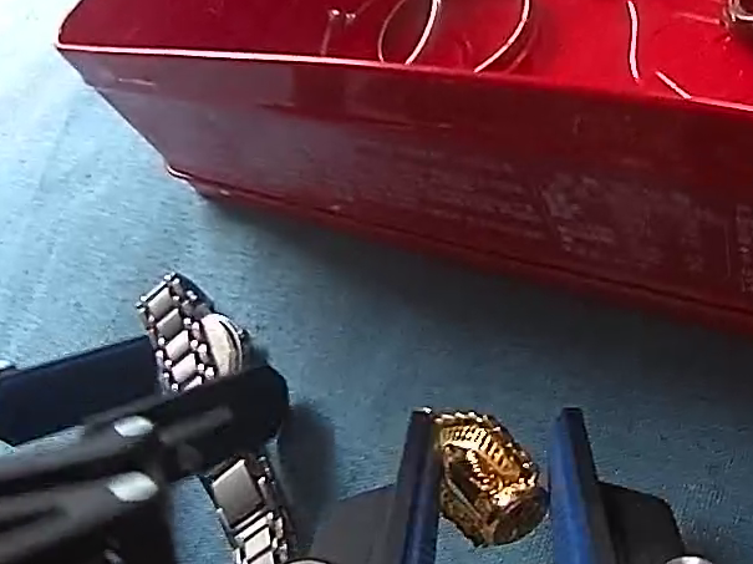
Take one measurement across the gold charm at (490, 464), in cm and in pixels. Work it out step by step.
Physical size ≈ 2.2 cm
Edge pixels: (486, 414), (497, 546)
Size in pixels = √((497 - 486)² + (546 - 414)²) = 132 px
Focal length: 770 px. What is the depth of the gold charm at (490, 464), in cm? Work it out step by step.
Depth = focal length · physical size / size in pixels = 770 · 2.2 / 132 = 12.8 cm
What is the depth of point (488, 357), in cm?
16.5
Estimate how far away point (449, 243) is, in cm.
17.0
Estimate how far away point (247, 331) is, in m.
0.191
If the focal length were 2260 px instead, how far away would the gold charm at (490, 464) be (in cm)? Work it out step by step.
Depth = focal length · physical size / size in pixels = 2260 · 2.2 / 132 = 37.7 cm
